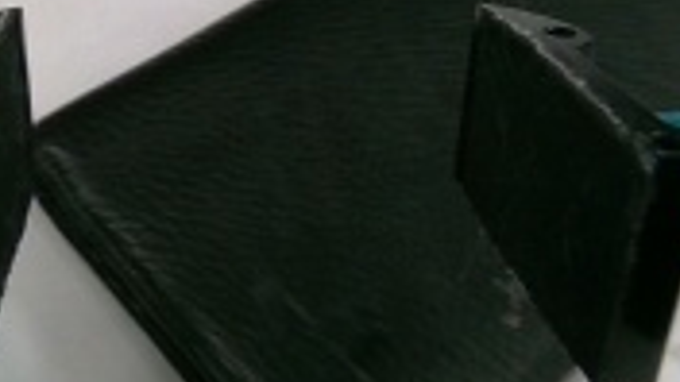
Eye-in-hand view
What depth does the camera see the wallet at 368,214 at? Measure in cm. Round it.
roughly 15 cm
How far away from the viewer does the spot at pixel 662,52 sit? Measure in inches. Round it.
roughly 7 in
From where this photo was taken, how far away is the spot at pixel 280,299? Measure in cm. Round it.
roughly 14 cm
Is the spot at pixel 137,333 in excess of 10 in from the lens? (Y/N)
N
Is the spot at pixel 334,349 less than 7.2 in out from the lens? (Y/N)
Y
